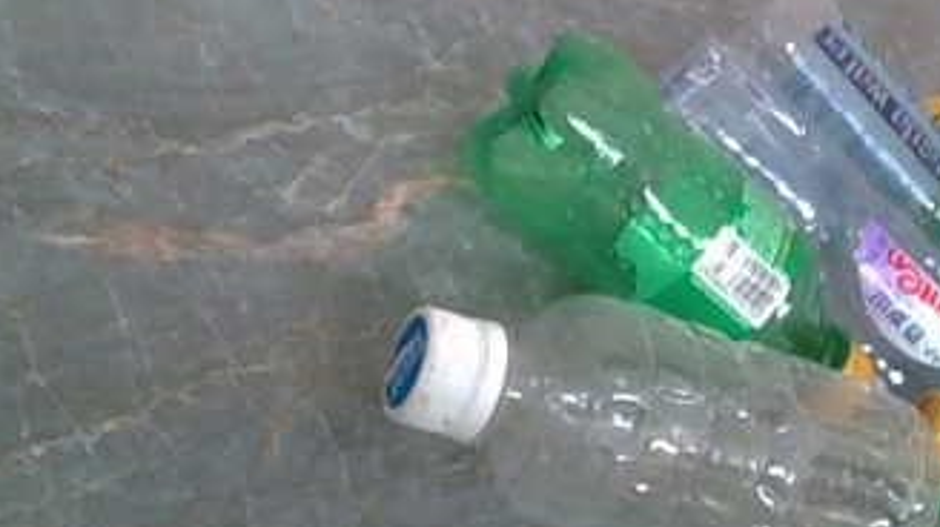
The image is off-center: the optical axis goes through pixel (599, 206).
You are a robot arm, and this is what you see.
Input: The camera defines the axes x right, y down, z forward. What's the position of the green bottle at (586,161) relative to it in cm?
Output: (-0.4, -1.3, 32.7)
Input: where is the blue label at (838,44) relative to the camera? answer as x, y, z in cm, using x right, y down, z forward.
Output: (9.3, -6.3, 44.0)
